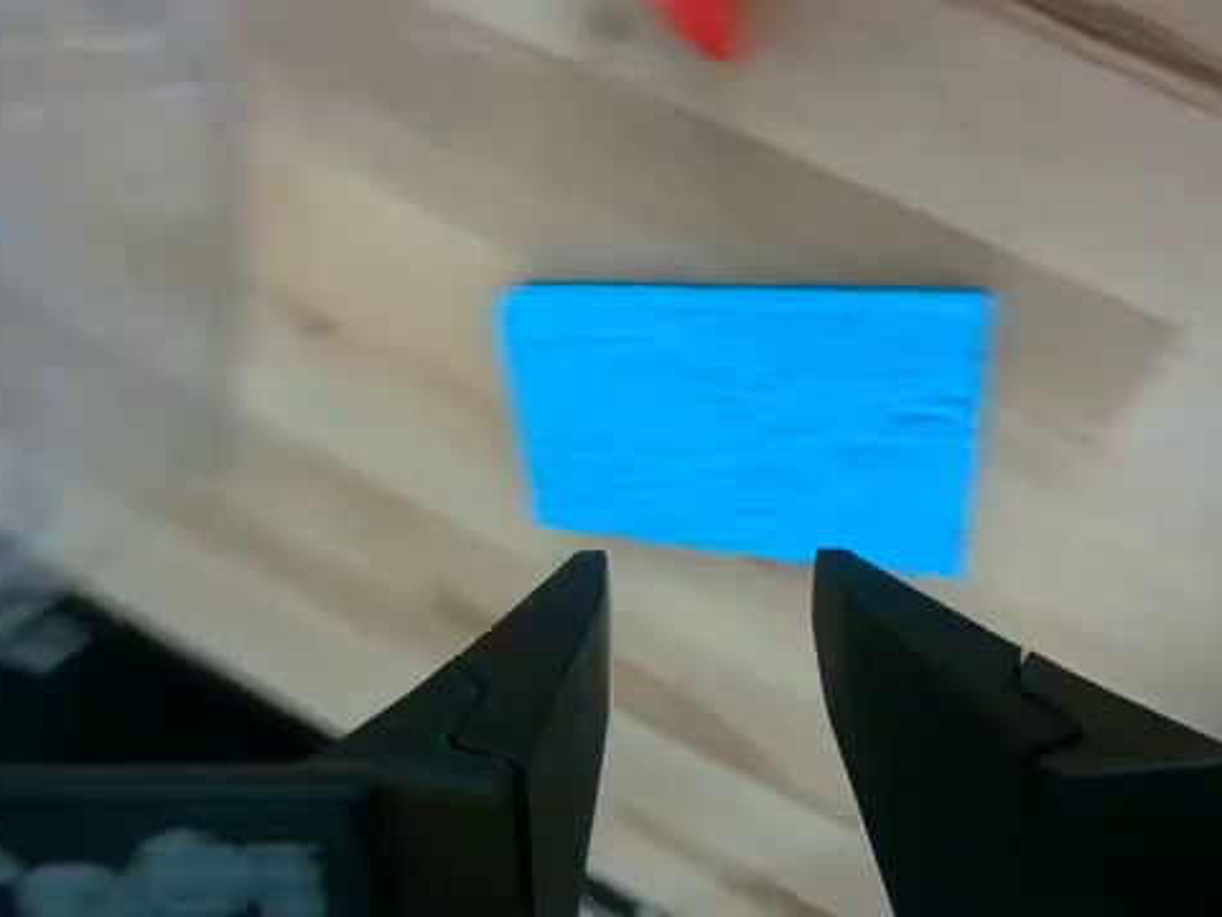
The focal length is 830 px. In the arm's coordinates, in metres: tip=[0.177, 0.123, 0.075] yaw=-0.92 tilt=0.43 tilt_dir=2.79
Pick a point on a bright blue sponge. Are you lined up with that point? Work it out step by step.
Bright blue sponge: at (747, 416)
Going straight down, the gripper lands at: (837, 353)
Gap right in the picture ≈ -0.018 m
Gap up in the picture ≈ -0.018 m
Picture right, in the arm's axes = (cos(yaw), sin(yaw)) = (cos(-0.92), sin(-0.92)) = (0.606, -0.796)
Picture up, in the arm's axes = (-sin(yaw), cos(yaw)) = (0.796, 0.606)
Move = gap right × picture right + gap up × picture up = -0.018 × (0.606, -0.796) + (-0.018) × (0.796, 0.606) = (-0.025, 0.003) m
New position = tip + move = (0.177, 0.123) + (-0.025, 0.003) = (0.152, 0.126) m
Distance to move = √((-0.025)² + 0.003²) = 0.025 m
Lined up (within 0.02 m)? 0.025 ≥ 0.02, so no
